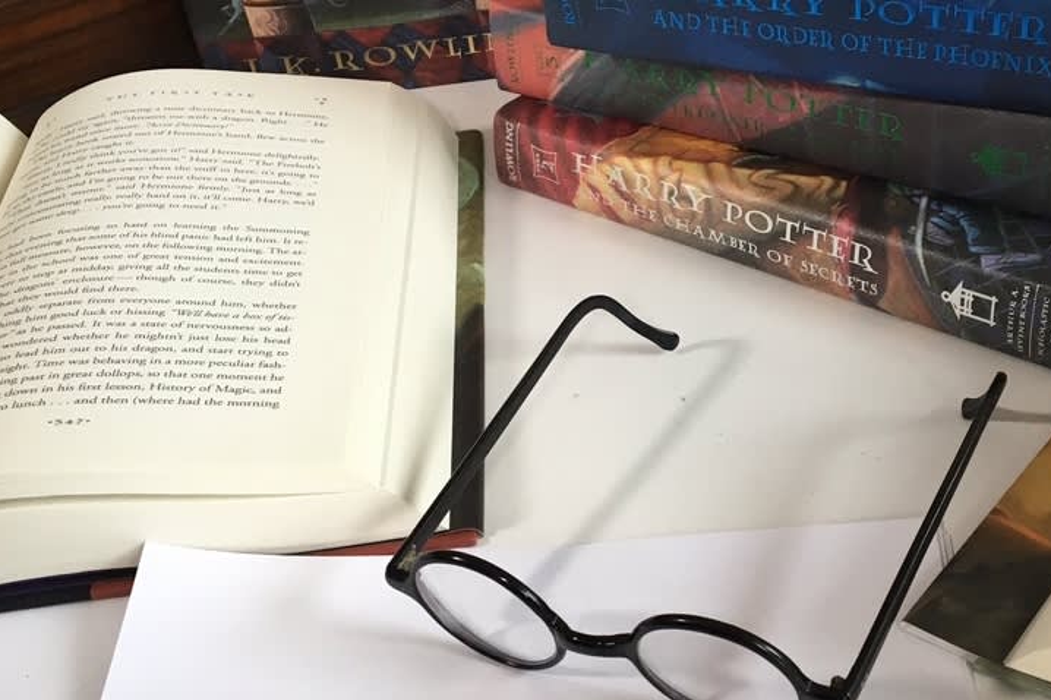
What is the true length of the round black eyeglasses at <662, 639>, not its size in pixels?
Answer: About 0.143 m.
